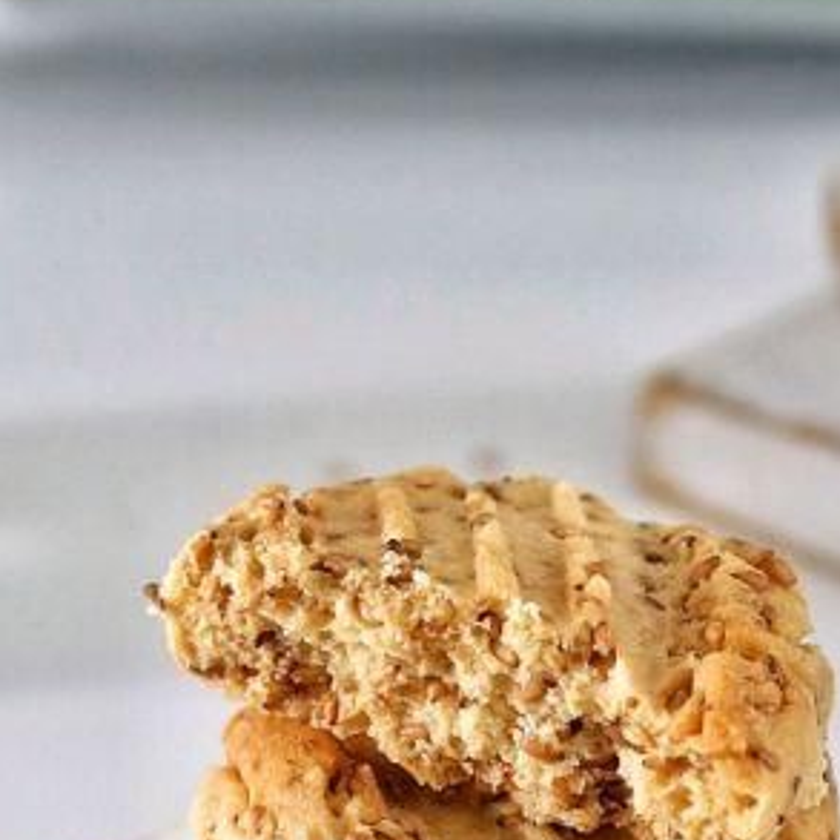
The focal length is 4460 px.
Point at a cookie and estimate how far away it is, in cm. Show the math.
Pixel: (523, 655)
Endpoints: (179, 557), (821, 735)
Apparent size = √((821 − 179)² + (735 − 557)²) = 666 px
Physical size ≈ 6.0 cm
Depth = focal length × physical size / apparent size = 4460 × 6.0 / 666 = 40.2 cm
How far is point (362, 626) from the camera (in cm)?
40.5
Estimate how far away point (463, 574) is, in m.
0.406
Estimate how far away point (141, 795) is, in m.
0.520
